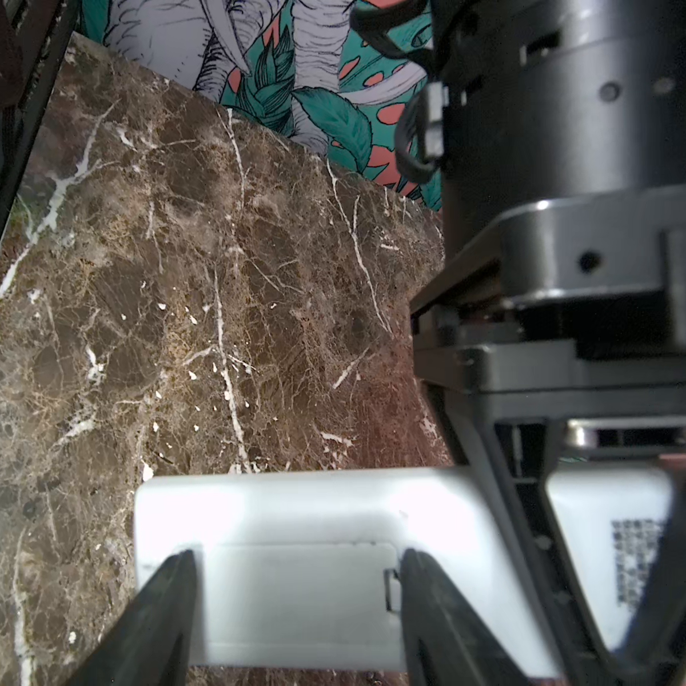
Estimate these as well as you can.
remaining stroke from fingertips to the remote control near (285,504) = 1.3 cm
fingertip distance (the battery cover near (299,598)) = 0.9 cm
